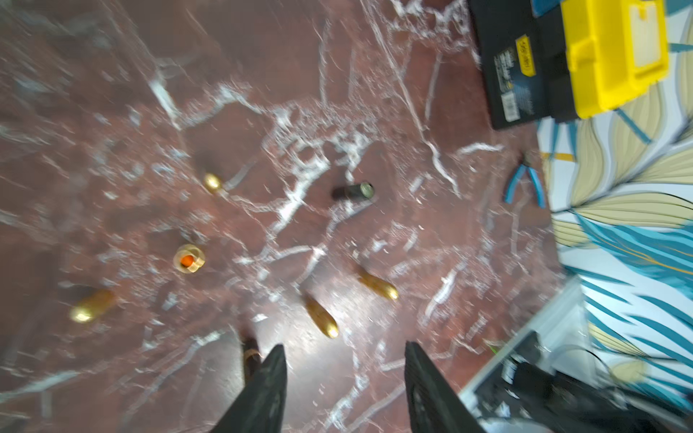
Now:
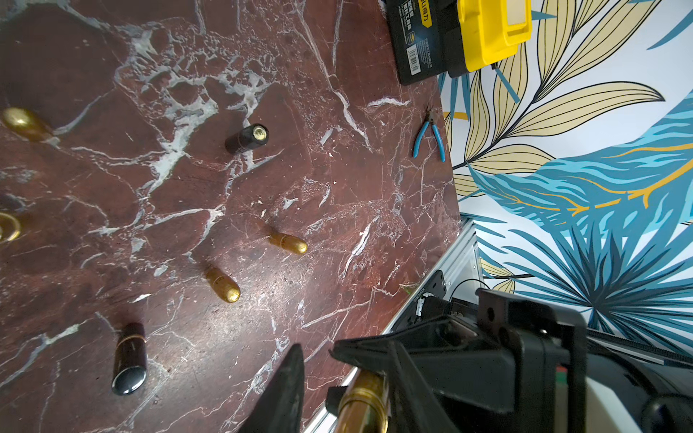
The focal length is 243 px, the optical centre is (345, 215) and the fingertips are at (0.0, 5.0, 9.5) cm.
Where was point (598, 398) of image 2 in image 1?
out of view
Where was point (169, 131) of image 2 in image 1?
[293, 184]
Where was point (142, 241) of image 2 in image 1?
[266, 272]
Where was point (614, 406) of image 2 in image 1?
out of view
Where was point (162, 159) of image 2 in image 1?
[286, 206]
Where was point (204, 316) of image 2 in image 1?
[302, 342]
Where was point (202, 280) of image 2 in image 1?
[303, 310]
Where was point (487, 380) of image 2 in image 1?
out of view
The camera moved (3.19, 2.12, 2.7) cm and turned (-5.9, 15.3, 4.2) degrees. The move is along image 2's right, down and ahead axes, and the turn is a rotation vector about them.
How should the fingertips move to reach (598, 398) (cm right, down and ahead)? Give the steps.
Same point in image 1: out of view, so can't triangulate
Estimated depth ≈ 9.2 cm
Right of the camera ≈ 9.6 cm
Down from the camera ≈ 6.5 cm
Offset = (right, down, depth) - fingertips = (9.6, 6.5, 9.2) - (0.0, 5.0, 9.5) = (9.6, 1.5, -0.3) cm
Would the fingertips close on that exact spot? no
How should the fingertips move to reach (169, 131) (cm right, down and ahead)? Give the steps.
Same point in image 1: (293, 184)
Lens distortion: small
Corrected for the turn = (293, 184) rotated by (5.9, -15.3, -4.2) degrees = (214, 160)
Disparity in x = 214 - 169 = 45 px
Pixels from centre = 214 - 345 = -131 px
Depth = (focal length · move right - pixels from centre · move ahead) / disparity = (243 · 3.19 - (-131) · 2.7) / 45 = (775.17 - (-353.7)) / 45 = 1128.87 / 45 = 25.1 cm
Right of the camera ≈ -18.3 cm
Down from the camera ≈ -8.2 cm
Offset = (right, down, depth) - fingertips = (-18.3, -8.2, 25.1) - (0.0, 5.0, 9.5) = (-18.3, -13.2, 15.6) cm
Would the fingertips close on that exact spot? no
